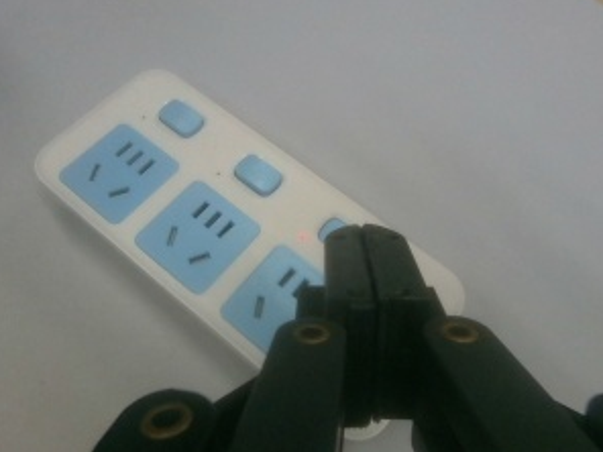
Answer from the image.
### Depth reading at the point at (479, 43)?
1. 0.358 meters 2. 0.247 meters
2

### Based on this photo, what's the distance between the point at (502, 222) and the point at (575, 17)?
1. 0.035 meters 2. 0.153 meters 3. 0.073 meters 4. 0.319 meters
2

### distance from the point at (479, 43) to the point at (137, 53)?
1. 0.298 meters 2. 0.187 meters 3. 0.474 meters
2

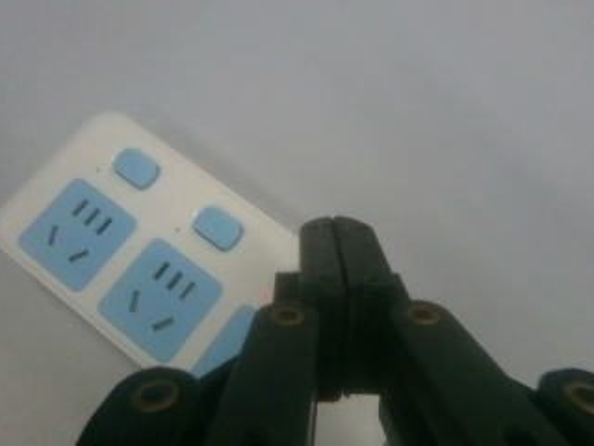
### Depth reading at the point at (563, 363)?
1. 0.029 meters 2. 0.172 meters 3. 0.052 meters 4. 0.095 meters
2

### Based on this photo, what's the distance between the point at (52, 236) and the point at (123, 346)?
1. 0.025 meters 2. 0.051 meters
2

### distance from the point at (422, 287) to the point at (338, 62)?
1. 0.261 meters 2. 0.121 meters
2

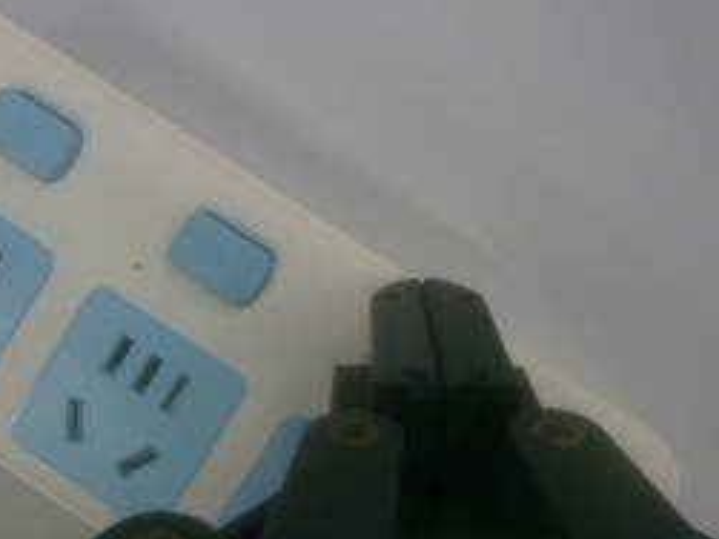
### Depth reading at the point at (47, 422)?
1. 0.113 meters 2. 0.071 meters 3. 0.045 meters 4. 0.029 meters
1

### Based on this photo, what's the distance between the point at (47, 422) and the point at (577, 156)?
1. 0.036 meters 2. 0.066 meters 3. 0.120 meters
3

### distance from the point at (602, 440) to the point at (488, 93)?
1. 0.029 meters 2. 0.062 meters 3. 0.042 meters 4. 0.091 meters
4

